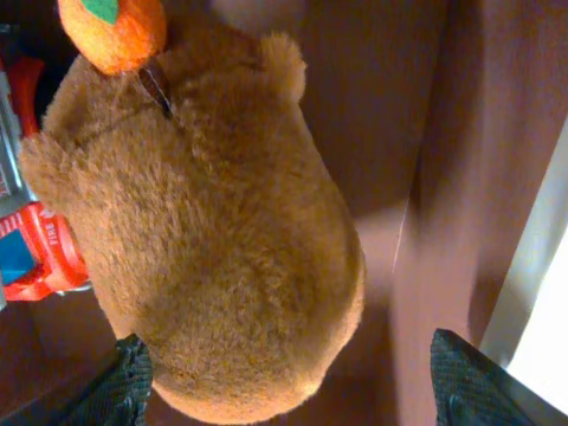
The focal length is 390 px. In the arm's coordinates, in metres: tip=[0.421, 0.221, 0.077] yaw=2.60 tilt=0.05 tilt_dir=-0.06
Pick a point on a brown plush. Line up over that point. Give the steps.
Brown plush: at (192, 189)
Going straight down, the gripper lands at: (280, 352)
Gap right in the picture ≈ -0.021 m
Gap up in the picture ≈ 0.039 m
Picture right, in the arm's axes = (cos(yaw), sin(yaw)) = (cos(2.60), sin(2.60)) = (-0.857, 0.516)
Picture up, in the arm's axes = (-sin(yaw), cos(yaw)) = (-0.516, -0.857)
Move = gap right × picture right + gap up × picture up = -0.021 × (-0.857, 0.516) + 0.039 × (-0.516, -0.857) = (-0.002, -0.044) m
Goal = tip + move = (0.421, 0.221) + (-0.002, -0.044) = (0.419, 0.177) m
Length of the move = √((-0.002)² + (-0.044)²) = 0.044 m
Lined up to begin with (within 0.02 m)? 0.044 ≥ 0.02, so no
